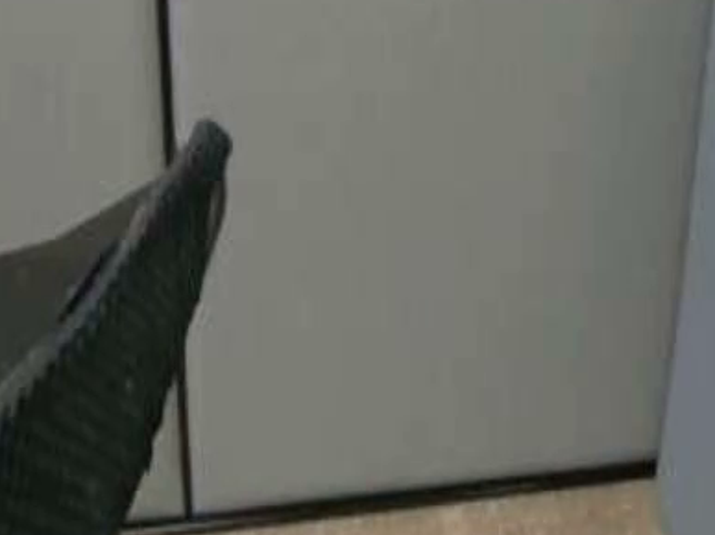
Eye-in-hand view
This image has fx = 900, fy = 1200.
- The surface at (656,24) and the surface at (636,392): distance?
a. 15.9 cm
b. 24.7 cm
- b.
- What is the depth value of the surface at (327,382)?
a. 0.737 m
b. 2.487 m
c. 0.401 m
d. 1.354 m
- a.
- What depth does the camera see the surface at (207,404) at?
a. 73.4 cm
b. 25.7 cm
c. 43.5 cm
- a.
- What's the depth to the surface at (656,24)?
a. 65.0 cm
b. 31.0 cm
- a.
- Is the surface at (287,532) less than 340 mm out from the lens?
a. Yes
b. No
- b.
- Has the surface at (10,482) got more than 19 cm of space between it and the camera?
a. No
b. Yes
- a.
